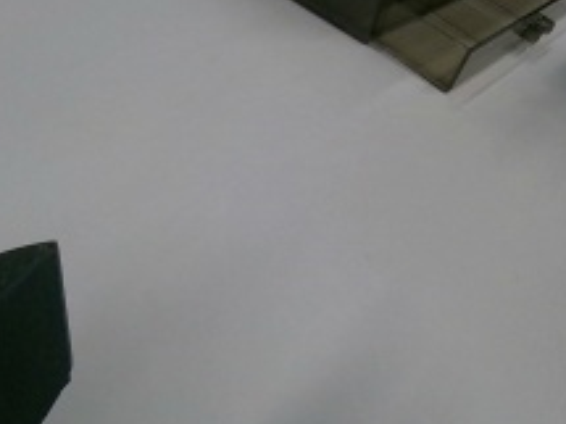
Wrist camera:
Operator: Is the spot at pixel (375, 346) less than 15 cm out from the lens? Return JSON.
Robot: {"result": false}
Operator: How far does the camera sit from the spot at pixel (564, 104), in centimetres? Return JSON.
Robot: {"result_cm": 37.3}
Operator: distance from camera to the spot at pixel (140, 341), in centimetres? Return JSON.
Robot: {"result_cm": 20.2}
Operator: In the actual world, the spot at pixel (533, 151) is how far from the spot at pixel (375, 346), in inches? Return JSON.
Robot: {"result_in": 7.0}
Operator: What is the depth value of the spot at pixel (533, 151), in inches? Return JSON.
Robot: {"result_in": 12.9}
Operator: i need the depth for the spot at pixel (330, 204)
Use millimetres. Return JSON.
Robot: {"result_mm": 267}
